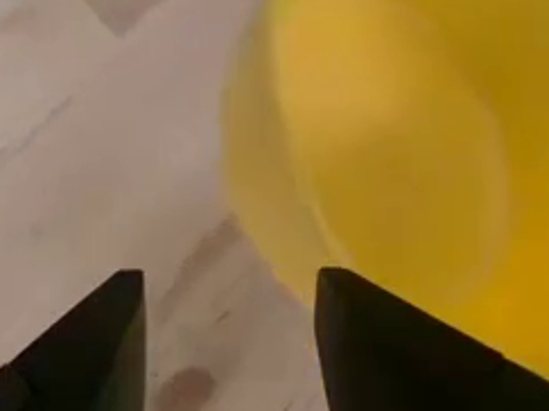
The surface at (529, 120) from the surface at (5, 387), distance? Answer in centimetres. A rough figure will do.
18 centimeters
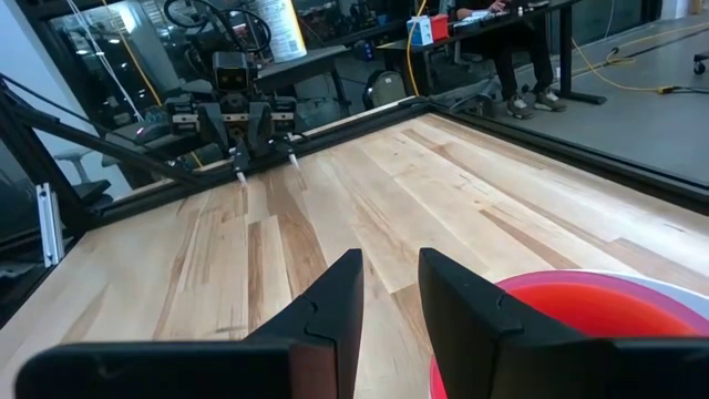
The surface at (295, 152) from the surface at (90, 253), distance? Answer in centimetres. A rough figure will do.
40 centimeters
